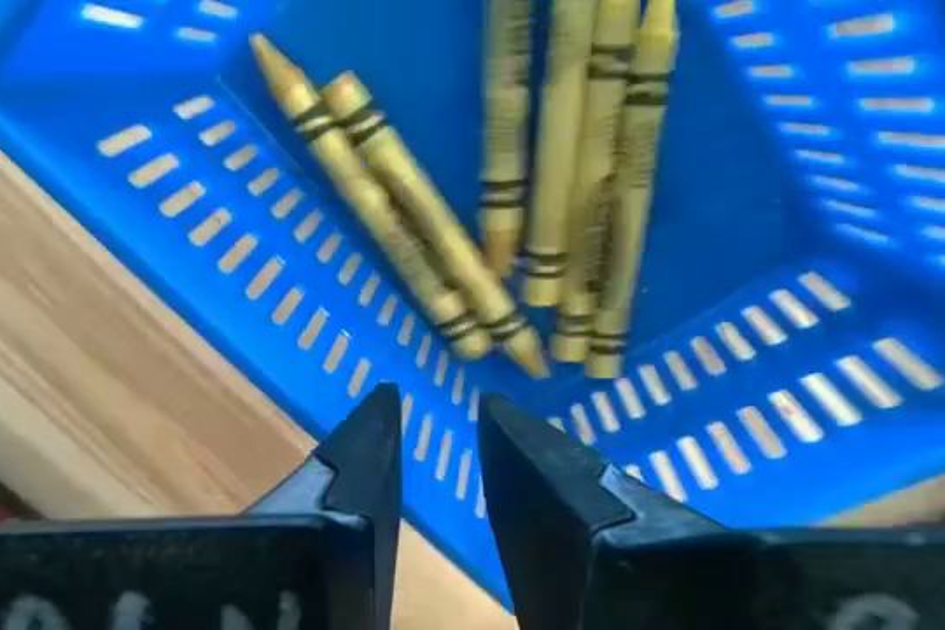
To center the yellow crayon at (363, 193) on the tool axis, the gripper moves 0.8 inches left and 1.4 inches up.
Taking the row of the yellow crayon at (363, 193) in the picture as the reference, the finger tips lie below it.
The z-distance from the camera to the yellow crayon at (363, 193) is 5.4 inches.
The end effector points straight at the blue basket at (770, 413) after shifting 3.0 inches right and 0.5 inches down.
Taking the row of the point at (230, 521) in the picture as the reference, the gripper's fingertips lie above it.
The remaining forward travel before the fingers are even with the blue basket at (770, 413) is 0.8 inches.
